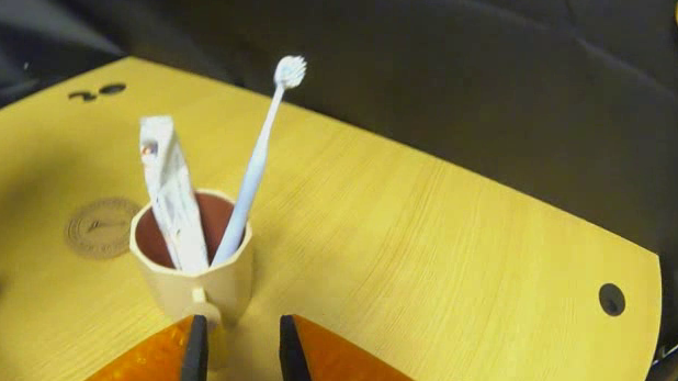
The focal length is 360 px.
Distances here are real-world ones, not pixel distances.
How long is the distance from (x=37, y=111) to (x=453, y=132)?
66.4 cm

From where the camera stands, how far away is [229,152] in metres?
0.42

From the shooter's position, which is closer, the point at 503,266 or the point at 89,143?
the point at 503,266

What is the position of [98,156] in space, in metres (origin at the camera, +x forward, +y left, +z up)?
(0.373, 0.305, 0.045)

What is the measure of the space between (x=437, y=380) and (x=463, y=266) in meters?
0.13

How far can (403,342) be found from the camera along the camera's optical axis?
26.0cm

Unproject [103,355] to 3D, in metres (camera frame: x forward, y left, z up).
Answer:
(0.198, 0.164, -0.152)

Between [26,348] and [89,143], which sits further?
[89,143]

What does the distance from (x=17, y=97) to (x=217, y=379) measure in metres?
1.00

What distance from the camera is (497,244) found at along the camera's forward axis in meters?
0.36

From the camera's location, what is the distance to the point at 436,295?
299 millimetres

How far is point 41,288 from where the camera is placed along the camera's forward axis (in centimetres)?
22.1

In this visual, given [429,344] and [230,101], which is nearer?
[429,344]

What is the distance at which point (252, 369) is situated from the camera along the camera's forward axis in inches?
8.80

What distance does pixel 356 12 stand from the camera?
342 mm

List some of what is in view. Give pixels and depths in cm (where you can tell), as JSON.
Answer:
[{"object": "coaster", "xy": [101, 227], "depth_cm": 29.2}, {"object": "handle", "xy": [210, 313]}]

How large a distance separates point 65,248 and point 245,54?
1.279ft

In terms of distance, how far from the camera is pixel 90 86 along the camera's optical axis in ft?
1.70
